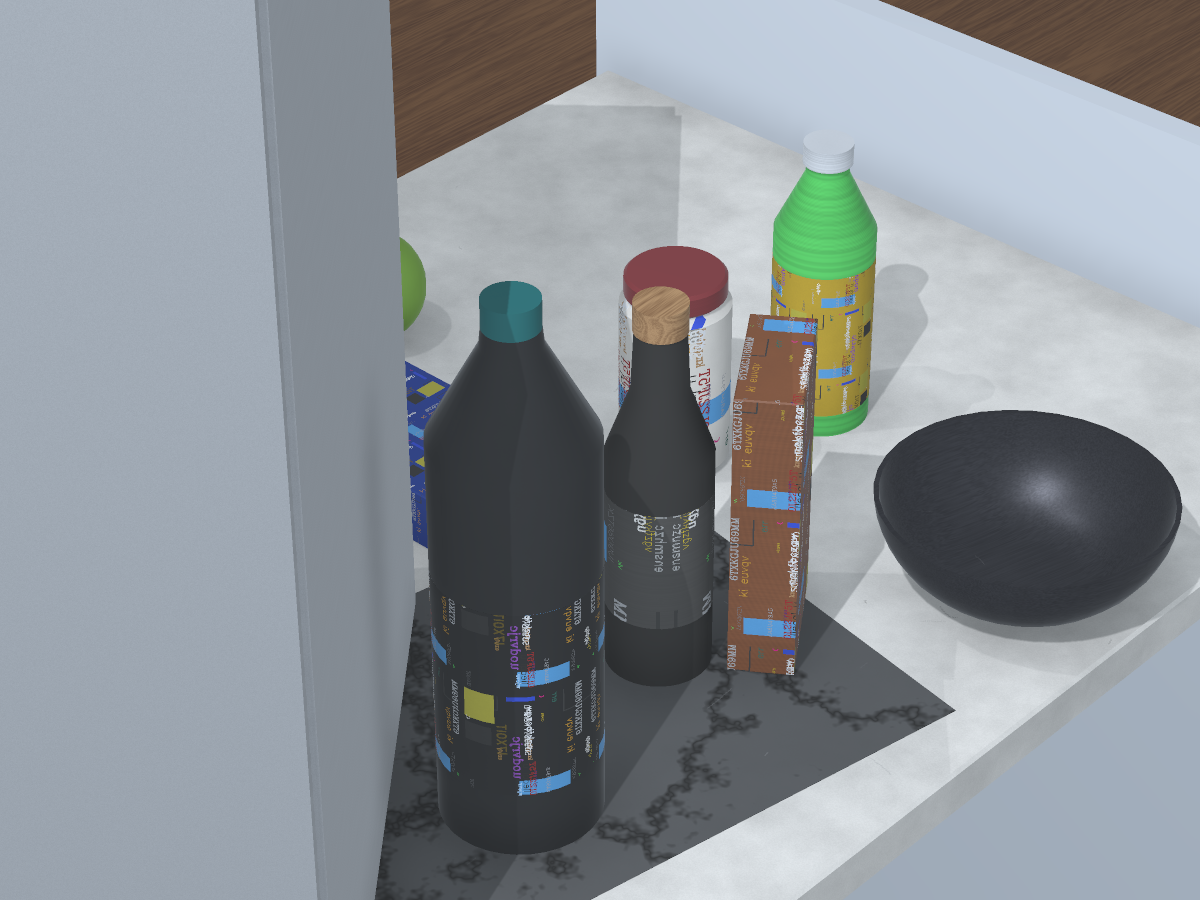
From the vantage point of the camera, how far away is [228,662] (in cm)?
137.0

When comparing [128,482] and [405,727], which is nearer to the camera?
[128,482]

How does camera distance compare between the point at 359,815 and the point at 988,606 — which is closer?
the point at 359,815

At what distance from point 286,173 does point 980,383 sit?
0.868m

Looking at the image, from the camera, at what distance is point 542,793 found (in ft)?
5.481

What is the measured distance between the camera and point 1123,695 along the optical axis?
7.546ft

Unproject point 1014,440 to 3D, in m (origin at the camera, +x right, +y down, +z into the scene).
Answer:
(0.243, -0.006, 1.925)

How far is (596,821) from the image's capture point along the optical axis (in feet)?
5.616

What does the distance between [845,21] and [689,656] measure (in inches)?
23.03

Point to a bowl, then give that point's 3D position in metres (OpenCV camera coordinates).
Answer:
(1026, 515), at (0.250, 0.038, 1.921)

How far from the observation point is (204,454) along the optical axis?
51.59 inches

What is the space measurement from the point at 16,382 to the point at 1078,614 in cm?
72.0

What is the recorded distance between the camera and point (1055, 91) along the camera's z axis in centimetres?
210.5

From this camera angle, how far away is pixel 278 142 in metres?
1.242

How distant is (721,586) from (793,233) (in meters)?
0.218

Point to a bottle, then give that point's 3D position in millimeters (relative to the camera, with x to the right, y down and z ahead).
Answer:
(829, 276), at (136, -103, 1940)

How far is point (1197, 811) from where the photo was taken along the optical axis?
7.540ft

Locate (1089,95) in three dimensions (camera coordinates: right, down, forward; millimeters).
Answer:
(313, -227, 2096)

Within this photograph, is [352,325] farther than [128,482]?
Yes
